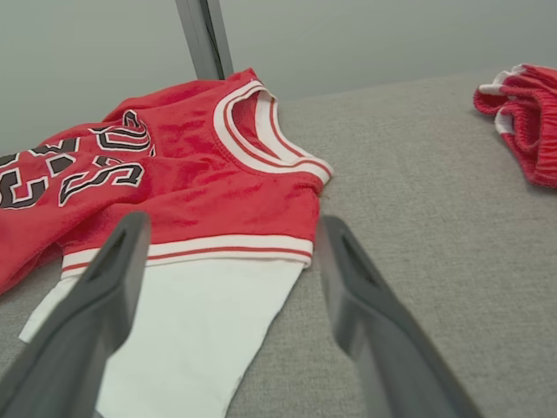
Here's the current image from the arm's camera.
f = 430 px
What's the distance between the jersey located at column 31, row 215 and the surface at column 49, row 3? around 51.0 centimetres
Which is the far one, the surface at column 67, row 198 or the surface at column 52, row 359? the surface at column 67, row 198
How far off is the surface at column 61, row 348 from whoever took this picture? around 6.6 centimetres
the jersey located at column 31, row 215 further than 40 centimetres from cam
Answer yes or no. no
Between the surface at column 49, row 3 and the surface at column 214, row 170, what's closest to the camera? the surface at column 214, row 170
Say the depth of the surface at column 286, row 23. around 64.9 centimetres
